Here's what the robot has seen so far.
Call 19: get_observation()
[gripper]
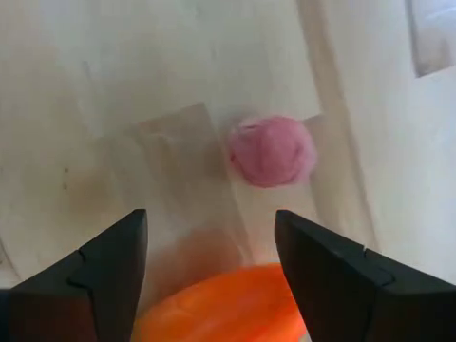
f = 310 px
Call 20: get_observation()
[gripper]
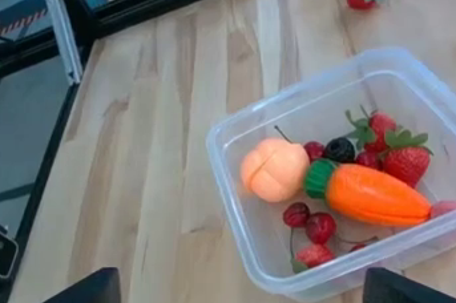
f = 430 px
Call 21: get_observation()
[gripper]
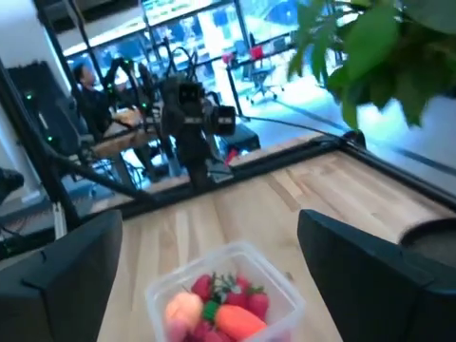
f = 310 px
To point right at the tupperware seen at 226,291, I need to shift 0.037 metres right and 0.237 metres down.
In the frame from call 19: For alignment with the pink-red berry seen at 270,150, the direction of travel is right.
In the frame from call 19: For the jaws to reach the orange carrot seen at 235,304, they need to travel 0.007 metres right, 0.033 metres down and 0.004 metres back.
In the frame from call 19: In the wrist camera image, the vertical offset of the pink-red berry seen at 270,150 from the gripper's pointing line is 0.026 metres up.
